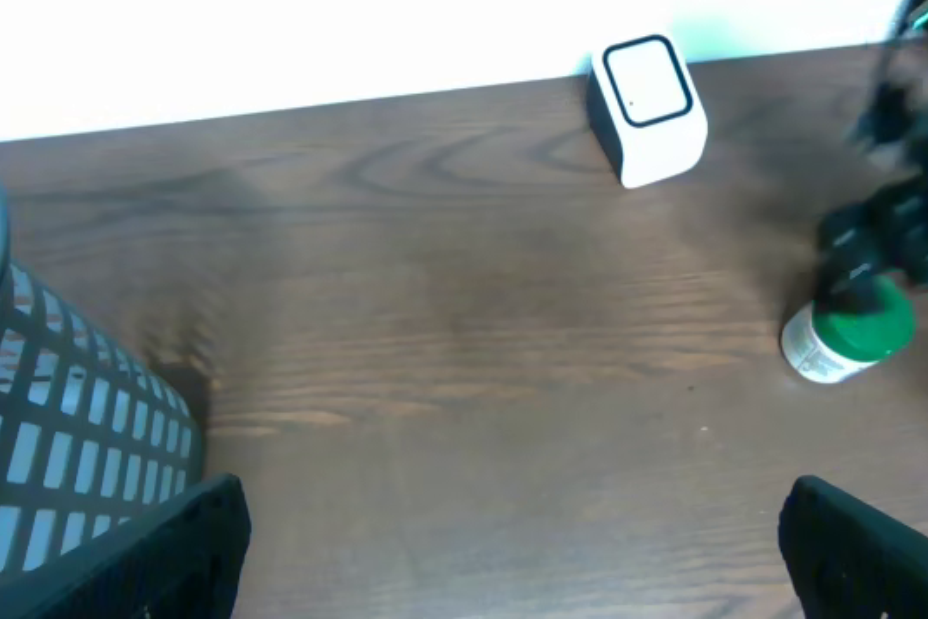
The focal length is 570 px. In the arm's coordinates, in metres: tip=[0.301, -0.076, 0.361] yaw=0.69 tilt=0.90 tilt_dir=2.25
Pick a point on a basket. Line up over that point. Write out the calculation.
Basket: pixel (77, 436)
Going straight down, the gripper lands at: (496, 558)
Error right in the image ≈ -0.218 m
Error up in the image ≈ 0.050 m
Image right, in the arm's axes = (cos(yaw), sin(yaw)) = (cos(0.69), sin(0.69)) = (0.771, 0.637)
Image up, in the arm's axes = (-sin(yaw), cos(yaw)) = (-0.637, 0.771)
Move = error right * image right + error up * image up = -0.218 * (0.771, 0.637) + 0.050 * (-0.637, 0.771) = (-0.200, -0.100) m
New position = tip + move = (0.301, -0.076) + (-0.200, -0.100) = (0.101, -0.176) m
Distance to move = sqrt((-0.200)^2 + (-0.100)^2) = 0.224 m
Lined up before moving (within 0.02 m)? 0.224 >= 0.02, so no
